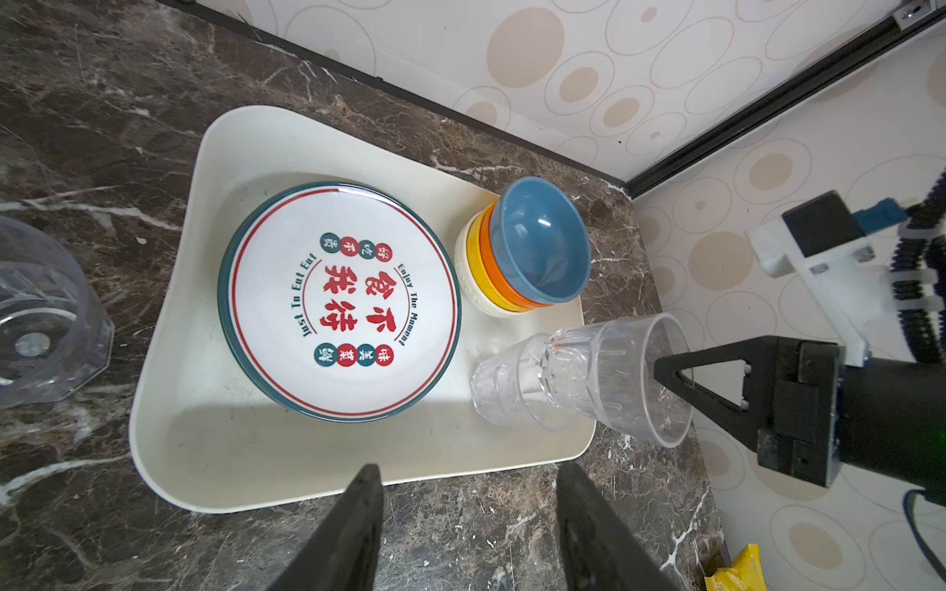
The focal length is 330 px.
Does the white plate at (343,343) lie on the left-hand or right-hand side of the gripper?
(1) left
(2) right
(1) left
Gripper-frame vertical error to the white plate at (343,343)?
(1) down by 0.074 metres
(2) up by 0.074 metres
(1) down by 0.074 metres
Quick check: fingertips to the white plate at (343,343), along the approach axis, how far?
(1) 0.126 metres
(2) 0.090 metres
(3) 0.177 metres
(3) 0.177 metres
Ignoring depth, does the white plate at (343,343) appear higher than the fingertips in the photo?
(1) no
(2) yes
(2) yes
